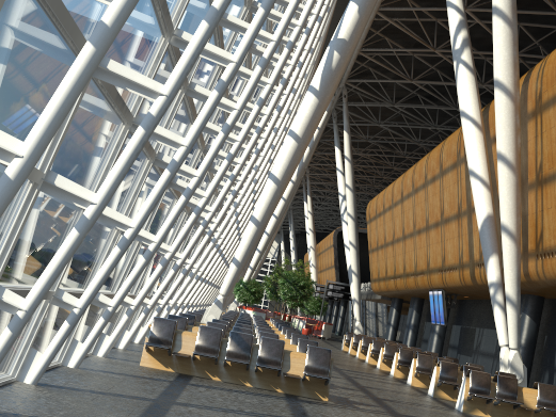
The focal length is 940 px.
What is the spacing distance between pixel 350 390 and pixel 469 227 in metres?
11.6

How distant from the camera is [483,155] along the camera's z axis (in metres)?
26.2

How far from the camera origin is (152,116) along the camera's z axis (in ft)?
27.1

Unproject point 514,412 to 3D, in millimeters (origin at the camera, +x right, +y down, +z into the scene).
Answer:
(4738, 4107, 19205)

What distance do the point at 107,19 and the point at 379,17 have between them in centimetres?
4549

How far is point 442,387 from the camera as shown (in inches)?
874

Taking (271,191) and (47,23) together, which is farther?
(271,191)

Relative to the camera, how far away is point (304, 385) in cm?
1593

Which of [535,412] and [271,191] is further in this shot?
[271,191]

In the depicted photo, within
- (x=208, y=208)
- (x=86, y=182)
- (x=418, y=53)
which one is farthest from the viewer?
(x=418, y=53)

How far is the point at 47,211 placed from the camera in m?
9.17

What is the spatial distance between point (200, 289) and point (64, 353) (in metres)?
19.0

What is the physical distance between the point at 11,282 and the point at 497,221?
1926cm

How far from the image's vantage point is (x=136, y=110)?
1105 cm

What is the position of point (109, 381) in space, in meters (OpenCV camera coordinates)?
(-2.29, 2.35, 12.55)

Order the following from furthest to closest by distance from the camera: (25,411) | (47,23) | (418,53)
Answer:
(418,53) > (25,411) > (47,23)

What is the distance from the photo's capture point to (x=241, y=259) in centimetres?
2359

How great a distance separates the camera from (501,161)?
76.4 feet

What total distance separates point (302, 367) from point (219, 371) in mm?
1426

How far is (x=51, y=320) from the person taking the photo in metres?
11.7

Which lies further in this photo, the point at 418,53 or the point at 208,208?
the point at 418,53

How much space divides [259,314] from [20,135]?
1902 inches

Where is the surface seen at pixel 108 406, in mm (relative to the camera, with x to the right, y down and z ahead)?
(-1851, 2171, 10056)
